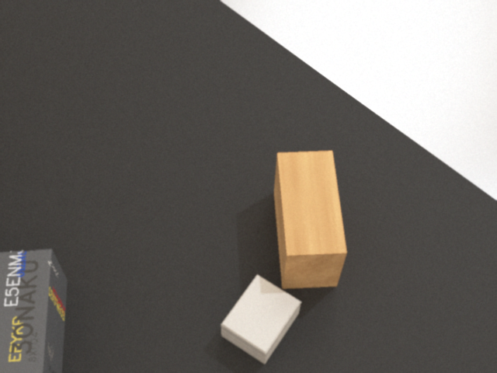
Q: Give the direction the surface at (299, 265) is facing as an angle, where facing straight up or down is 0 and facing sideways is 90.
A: Approximately 90 deg.
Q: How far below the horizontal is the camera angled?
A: Approximately 59 deg.
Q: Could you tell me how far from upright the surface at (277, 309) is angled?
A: Approximately 90 deg.
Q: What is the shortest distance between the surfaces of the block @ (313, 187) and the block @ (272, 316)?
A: Approximately 0.2 inches.
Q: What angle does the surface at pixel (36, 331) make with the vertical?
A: Approximately 90 deg.
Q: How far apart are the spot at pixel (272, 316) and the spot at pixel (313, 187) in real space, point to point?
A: Approximately 2.1 inches.
